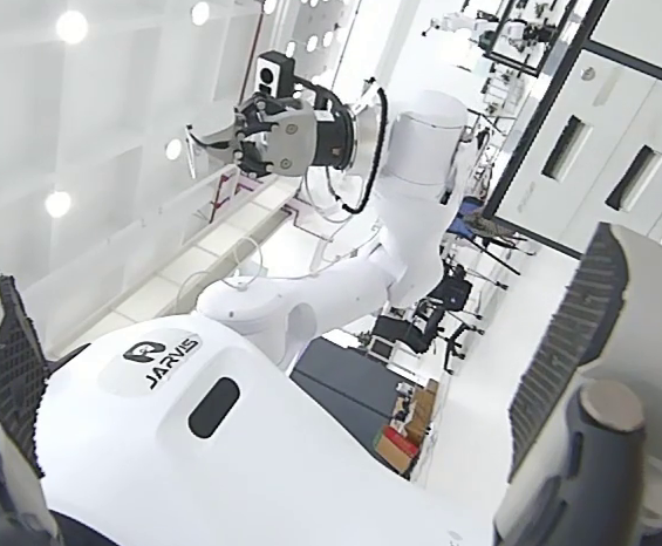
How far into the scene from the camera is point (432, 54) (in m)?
6.55

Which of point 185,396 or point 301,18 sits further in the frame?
point 301,18

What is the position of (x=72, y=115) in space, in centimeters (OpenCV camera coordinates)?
(-245.7, -145.3, 509.4)

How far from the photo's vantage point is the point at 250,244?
7.42 metres

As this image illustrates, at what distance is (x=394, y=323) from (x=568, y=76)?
4.02 m

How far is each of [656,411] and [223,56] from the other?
7.17 meters

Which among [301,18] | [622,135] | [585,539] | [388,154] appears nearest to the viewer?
[585,539]

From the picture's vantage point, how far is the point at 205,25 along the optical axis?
19.982 ft

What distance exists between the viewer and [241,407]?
48.1 centimetres

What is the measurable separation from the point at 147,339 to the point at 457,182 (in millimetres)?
350

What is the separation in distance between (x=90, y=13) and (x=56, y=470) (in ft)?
17.43

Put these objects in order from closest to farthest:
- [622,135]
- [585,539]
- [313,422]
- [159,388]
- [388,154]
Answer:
1. [585,539]
2. [159,388]
3. [313,422]
4. [388,154]
5. [622,135]

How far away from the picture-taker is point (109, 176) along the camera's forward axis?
5921mm

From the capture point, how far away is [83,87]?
5055 millimetres

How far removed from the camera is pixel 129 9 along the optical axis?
5.07 meters

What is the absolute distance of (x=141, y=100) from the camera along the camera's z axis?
573.3 cm

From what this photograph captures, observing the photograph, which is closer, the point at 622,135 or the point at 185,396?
the point at 185,396

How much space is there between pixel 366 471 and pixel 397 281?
0.871 feet

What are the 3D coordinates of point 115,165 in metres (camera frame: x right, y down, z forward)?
(-2.373, -1.135, 5.926)

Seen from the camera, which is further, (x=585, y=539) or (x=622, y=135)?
(x=622, y=135)

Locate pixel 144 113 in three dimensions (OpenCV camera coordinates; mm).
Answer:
(-2032, -1676, 5828)

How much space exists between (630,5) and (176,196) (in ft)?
21.59

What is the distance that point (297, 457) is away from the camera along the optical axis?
470 millimetres
